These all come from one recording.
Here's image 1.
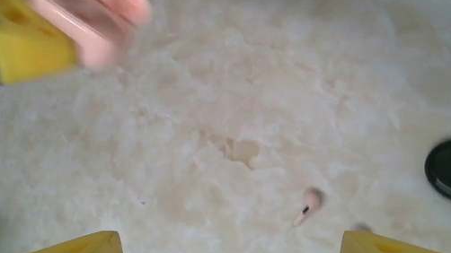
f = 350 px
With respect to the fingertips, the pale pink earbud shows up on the right side of the frame.
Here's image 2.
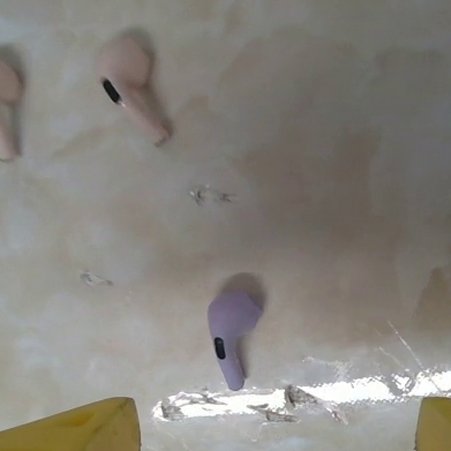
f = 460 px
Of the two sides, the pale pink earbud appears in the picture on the left.
